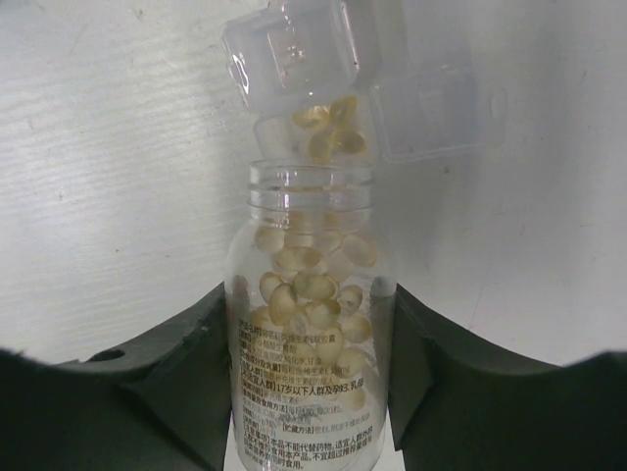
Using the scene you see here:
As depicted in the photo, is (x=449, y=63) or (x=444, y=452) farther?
(x=449, y=63)

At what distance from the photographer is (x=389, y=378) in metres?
0.119

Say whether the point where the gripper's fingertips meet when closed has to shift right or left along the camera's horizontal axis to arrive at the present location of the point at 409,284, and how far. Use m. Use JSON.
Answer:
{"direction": "right", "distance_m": 0.047}

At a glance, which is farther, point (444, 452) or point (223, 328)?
point (223, 328)

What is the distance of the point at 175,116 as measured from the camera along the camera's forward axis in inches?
5.98

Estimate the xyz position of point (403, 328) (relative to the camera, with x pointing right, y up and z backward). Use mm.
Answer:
(24, -24, -104)

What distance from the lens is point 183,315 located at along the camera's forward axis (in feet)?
0.331

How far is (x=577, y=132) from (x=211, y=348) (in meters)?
0.156

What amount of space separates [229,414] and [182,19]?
5.38 inches

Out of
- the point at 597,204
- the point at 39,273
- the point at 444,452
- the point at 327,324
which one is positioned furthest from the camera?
the point at 39,273

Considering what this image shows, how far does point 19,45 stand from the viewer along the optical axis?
0.466 feet

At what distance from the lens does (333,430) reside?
105mm

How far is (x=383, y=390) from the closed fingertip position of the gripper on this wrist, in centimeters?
5.0

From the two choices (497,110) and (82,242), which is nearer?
(497,110)

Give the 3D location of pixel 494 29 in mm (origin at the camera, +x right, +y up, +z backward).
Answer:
(63, 74, -133)

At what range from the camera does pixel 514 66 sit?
0.139 meters

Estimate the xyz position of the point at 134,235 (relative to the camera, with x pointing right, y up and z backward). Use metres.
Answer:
(-0.084, 0.002, -0.177)

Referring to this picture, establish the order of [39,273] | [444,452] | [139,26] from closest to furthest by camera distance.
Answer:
[444,452], [139,26], [39,273]

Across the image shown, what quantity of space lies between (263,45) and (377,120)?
5.1cm

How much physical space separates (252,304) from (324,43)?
0.318 ft

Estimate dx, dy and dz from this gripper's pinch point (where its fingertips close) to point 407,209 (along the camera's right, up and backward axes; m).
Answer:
(0.041, 0.030, -0.016)

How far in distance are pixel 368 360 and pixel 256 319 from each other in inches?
1.31

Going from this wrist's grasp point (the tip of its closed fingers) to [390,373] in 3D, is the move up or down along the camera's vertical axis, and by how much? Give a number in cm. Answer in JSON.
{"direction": "down", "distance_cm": 2.4}

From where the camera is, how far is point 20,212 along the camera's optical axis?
17.4 cm

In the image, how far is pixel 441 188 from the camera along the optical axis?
0.161 metres

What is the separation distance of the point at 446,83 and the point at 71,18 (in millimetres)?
140

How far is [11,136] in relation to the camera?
15.8cm
